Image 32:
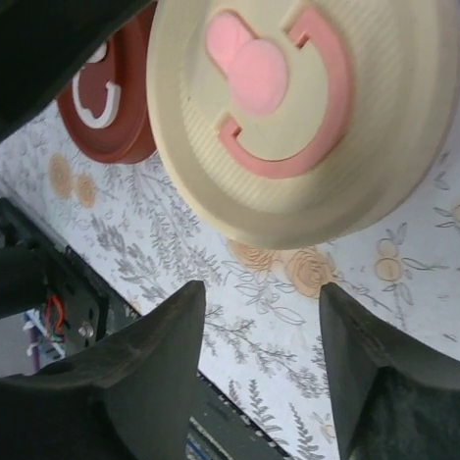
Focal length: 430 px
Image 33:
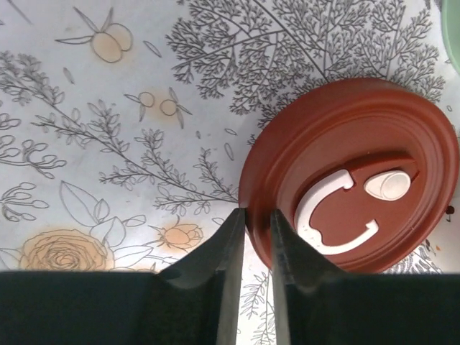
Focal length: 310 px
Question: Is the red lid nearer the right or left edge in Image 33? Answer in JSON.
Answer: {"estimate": "right"}

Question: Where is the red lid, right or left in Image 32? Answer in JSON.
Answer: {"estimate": "left"}

